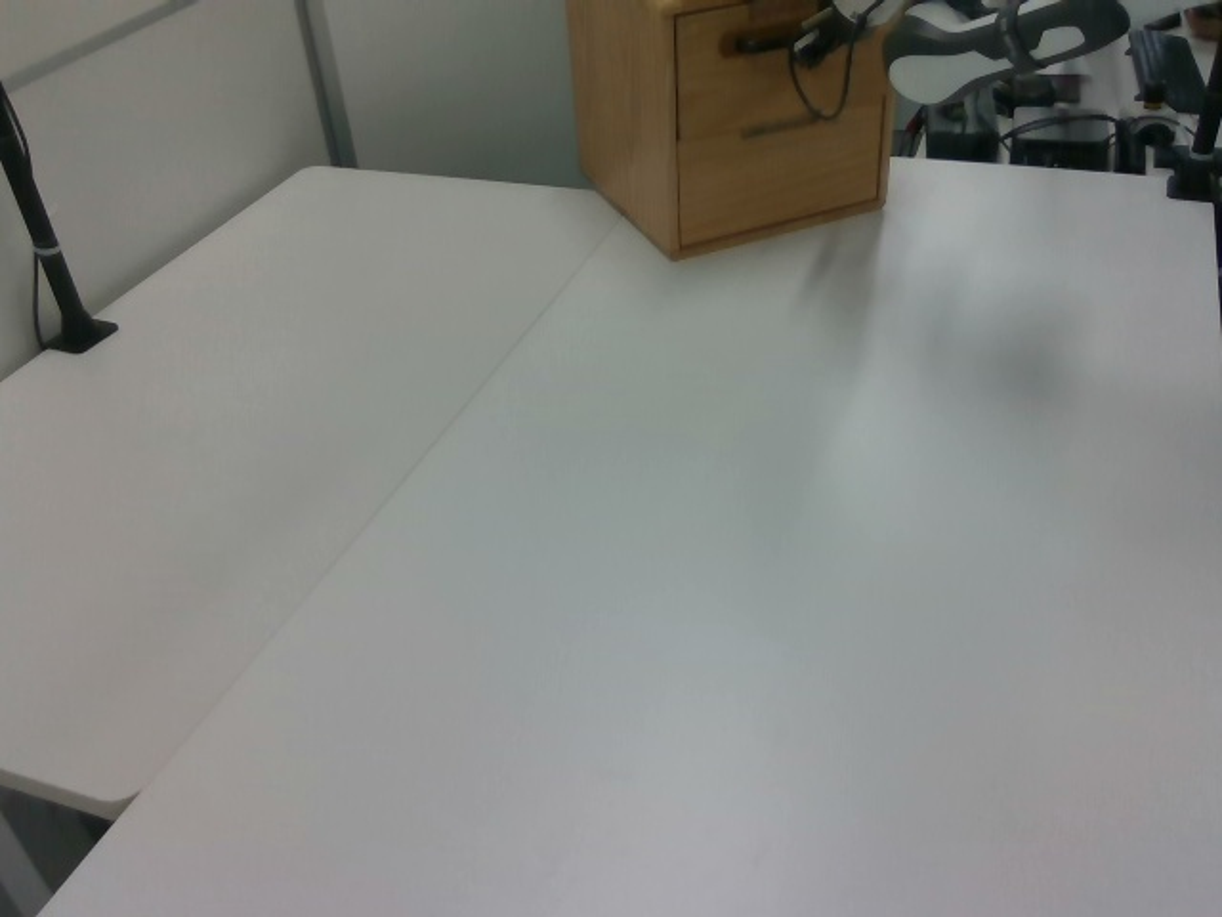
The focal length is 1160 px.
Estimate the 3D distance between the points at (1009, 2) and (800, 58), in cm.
26.9
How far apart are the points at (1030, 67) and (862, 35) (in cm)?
27.1
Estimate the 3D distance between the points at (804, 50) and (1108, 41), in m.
0.415
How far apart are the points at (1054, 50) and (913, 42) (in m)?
0.141
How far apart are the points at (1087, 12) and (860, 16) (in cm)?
30.0
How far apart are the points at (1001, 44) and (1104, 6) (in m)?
0.101
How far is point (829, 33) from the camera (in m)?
1.339
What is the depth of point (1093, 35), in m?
1.044
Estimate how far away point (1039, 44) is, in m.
1.076
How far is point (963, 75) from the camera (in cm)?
114.9
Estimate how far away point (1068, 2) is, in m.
1.035
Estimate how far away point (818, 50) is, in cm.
141.1
